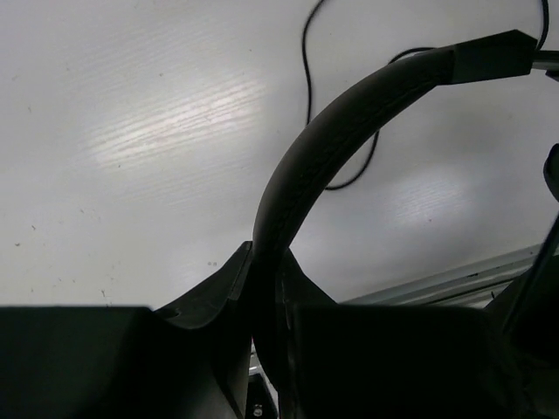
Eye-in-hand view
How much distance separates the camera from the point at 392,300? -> 36.0 cm.
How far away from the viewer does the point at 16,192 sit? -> 31.5 cm.
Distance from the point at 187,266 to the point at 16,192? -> 17.1 cm.
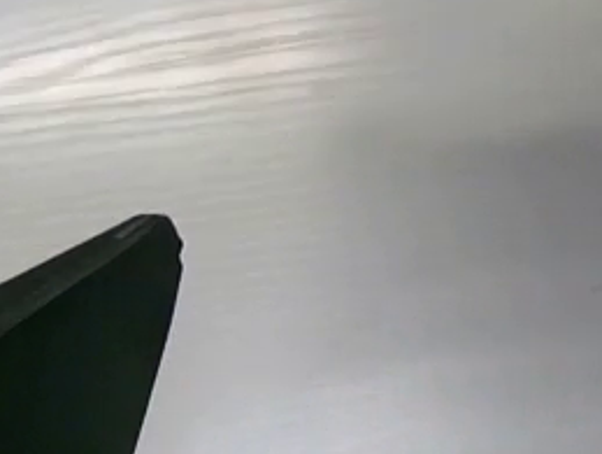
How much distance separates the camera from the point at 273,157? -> 28.1 cm.
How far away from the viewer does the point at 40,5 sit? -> 28.4 cm.
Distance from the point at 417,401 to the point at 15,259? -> 13.1 cm.
